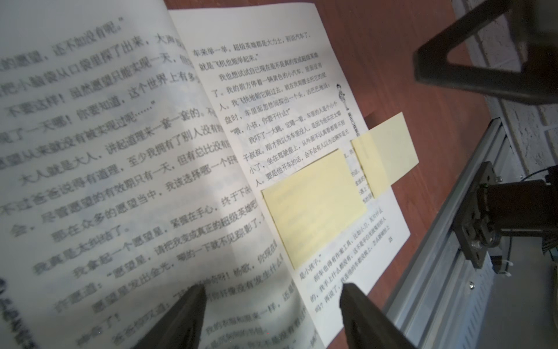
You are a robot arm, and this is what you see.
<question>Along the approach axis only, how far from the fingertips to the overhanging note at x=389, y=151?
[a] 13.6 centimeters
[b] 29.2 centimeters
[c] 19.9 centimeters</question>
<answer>[a]</answer>
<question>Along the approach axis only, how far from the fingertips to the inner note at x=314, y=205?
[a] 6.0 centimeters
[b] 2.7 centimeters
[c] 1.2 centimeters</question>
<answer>[a]</answer>
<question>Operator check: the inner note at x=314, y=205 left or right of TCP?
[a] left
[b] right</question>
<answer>[b]</answer>
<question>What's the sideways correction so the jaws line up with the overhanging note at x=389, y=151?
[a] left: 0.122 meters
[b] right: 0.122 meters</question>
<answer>[b]</answer>
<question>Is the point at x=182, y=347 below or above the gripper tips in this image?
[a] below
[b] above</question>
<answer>[a]</answer>
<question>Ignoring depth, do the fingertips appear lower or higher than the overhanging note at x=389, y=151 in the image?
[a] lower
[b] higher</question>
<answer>[a]</answer>
